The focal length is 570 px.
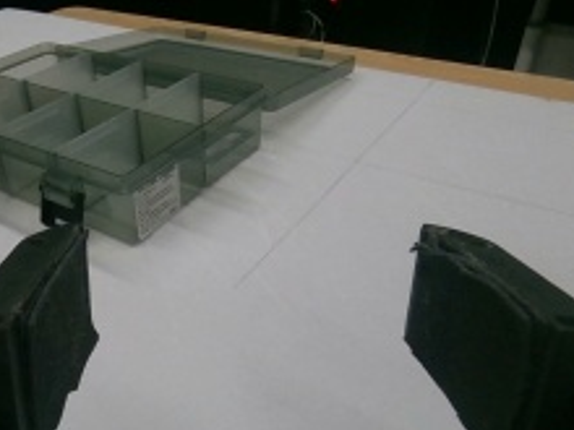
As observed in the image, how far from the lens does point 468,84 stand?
18.30 inches

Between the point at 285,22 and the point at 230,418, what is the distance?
193.4 centimetres

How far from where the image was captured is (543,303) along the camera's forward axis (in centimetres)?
8.1

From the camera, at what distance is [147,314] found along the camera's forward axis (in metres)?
0.237

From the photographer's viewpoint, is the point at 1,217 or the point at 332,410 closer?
the point at 332,410

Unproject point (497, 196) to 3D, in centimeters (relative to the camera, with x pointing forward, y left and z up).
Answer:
(32.9, -11.2, 0.9)

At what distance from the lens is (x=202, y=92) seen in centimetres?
36.7

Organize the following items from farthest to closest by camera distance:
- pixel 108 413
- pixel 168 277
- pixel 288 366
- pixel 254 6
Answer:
pixel 254 6 > pixel 168 277 > pixel 288 366 > pixel 108 413

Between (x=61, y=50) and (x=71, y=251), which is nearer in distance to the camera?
(x=71, y=251)

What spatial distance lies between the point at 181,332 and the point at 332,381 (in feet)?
0.211

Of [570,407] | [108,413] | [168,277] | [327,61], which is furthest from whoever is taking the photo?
[327,61]

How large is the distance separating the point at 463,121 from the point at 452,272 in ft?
1.100

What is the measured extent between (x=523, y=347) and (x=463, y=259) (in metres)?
0.019

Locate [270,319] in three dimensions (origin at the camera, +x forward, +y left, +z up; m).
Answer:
(0.240, 0.008, -0.044)

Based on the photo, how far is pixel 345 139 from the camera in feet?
1.250

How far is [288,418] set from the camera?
0.199 meters

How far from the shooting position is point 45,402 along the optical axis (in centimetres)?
7.4

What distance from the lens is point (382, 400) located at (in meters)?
0.209

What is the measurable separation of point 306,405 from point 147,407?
58 mm

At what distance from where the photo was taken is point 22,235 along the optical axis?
280 mm

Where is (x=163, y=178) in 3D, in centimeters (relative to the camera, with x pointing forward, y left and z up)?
(27.7, 6.2, 1.8)

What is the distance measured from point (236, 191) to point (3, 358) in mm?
261
